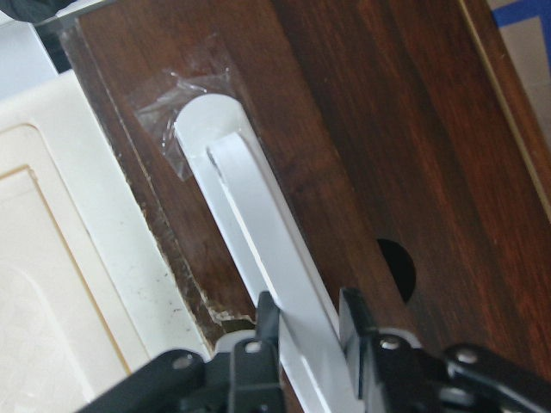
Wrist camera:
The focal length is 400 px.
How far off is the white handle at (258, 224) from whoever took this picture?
15.0 cm
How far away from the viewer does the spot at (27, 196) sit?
19.0 cm
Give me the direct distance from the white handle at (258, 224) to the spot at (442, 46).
14.1 cm
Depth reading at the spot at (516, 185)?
21.4 cm
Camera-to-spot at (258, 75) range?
19.1 cm
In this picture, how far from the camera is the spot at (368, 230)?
19.2 cm
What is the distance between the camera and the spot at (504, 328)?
21.3 cm
